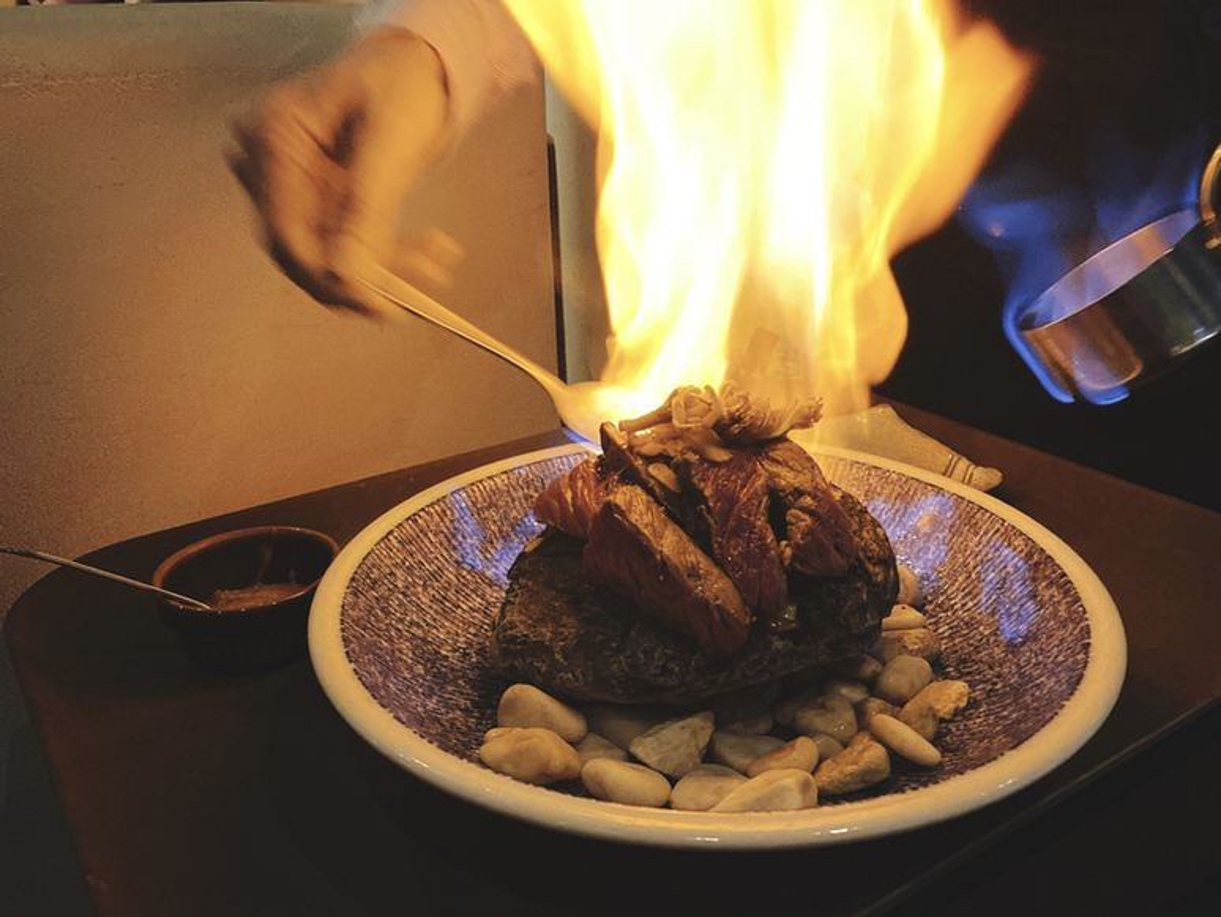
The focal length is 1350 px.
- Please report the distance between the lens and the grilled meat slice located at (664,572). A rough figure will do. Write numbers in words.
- Forty-two centimetres
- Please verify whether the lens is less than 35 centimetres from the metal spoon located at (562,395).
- Nope
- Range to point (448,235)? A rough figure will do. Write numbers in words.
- Eighty-six centimetres
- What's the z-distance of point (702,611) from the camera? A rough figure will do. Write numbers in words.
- Forty-two centimetres
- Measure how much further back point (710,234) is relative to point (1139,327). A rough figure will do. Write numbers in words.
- Twenty-four centimetres
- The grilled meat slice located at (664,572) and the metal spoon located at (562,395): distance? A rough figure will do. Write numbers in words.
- Seventeen centimetres
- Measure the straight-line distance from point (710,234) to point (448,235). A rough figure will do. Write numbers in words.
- Nineteen centimetres
